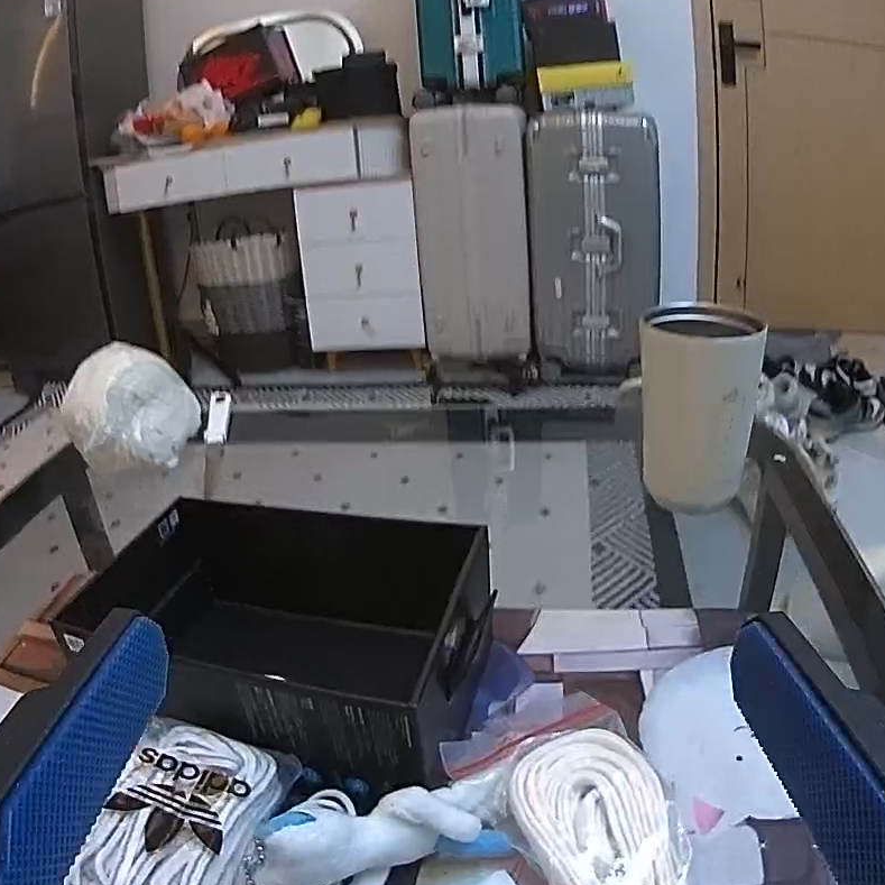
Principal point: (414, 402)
Q1. Determine the vector, in centimetres, from the camera's origin to the beige cup, with components along x right, y down, z forward.
A1. (14.7, -4.4, 38.8)

